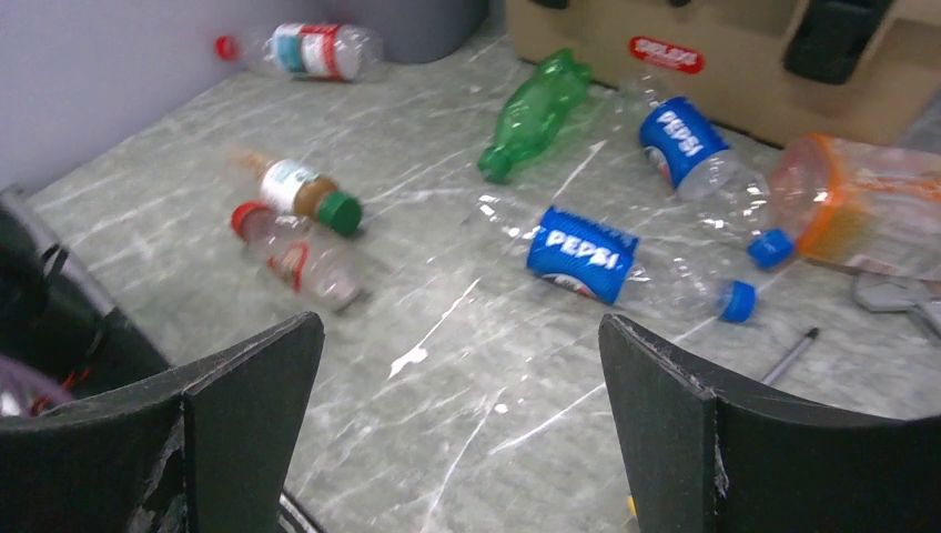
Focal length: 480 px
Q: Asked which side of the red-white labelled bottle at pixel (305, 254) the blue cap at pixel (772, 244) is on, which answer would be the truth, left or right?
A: right
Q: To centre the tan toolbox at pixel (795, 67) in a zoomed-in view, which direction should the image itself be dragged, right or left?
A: left
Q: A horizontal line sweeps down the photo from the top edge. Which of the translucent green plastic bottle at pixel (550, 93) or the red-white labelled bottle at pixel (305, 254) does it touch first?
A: the translucent green plastic bottle
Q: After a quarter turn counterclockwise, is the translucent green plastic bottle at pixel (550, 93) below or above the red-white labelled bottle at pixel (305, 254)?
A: above
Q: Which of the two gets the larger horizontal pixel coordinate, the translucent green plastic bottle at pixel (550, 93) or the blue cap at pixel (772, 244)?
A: the blue cap
